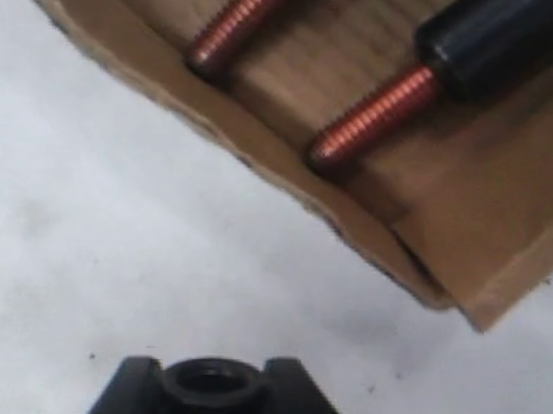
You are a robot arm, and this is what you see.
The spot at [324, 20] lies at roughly 0.144 meters from the camera.
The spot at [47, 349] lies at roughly 0.164 meters from the camera.
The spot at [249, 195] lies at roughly 0.155 meters from the camera.
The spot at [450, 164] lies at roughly 0.150 meters from the camera.
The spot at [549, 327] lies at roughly 0.161 meters from the camera.
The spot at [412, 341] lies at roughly 0.162 meters from the camera.
